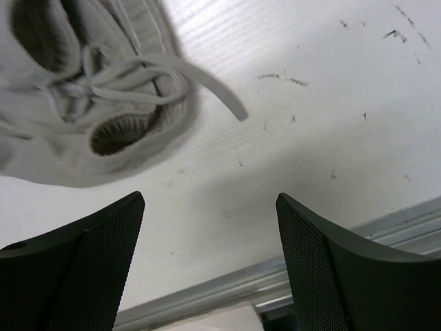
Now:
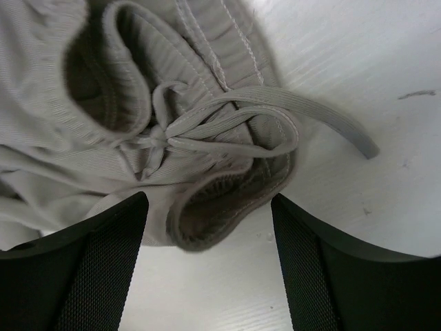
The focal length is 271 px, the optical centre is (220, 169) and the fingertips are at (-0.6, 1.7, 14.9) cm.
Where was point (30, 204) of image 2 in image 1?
out of view
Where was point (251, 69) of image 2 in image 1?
[157, 42]
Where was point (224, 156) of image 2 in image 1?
[134, 104]
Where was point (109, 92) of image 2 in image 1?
[49, 47]
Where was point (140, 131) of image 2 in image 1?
[69, 77]
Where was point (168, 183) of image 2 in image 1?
[89, 127]
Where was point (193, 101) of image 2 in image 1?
[114, 61]
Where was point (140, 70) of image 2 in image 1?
[74, 31]
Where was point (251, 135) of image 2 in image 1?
[157, 91]
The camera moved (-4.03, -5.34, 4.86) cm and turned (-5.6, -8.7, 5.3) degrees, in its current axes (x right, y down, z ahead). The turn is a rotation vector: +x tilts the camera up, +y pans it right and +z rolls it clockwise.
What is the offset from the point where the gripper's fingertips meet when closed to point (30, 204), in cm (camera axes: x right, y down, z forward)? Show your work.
In image 1: out of view, so can't triangulate
Depth ≈ 19.6 cm
Right of the camera ≈ -14.0 cm
Down from the camera ≈ 2.6 cm
From the fingertips = (right, down, depth) − fingertips = (-14.0, 2.6, 19.6) − (-0.6, 1.7, 14.9) = (-13.4, 0.9, 4.7) cm
Is that point where the fingertips would close? no
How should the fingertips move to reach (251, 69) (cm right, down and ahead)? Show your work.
In image 1: (157, 42)
Lens distortion: small
Without the rotation = (157, 42) rotated by (5.6, 8.7, -5.3) degrees = (184, 17)
Parallax in x = 184 − 251 = -67 px
Pixels from centre = 184 − 220 = -36 px
Depth = (focal length × move right − pixels from centre × move ahead) / parallax = (271 × (-4.03) − (-36) × 4.86) / (-67) = (-1092.13 − (-174.96)) / (-67) = -917.17 / (-67) = 13.7 cm
Right of the camera = (x − centre x) × depth / focal length = (251 − 220) × 13.7 / 271 = 1.6 cm
Down from the camera = (y − centre y) × depth / focal length = (69 − 169) × 13.7 / 271 = -5.1 cm
From the fingertips = (right, down, depth) − fingertips = (1.6, -5.1, 13.7) − (-0.6, 1.7, 14.9) = (2.2, -6.8, -1.2) cm
Is that point where the fingertips would close? no
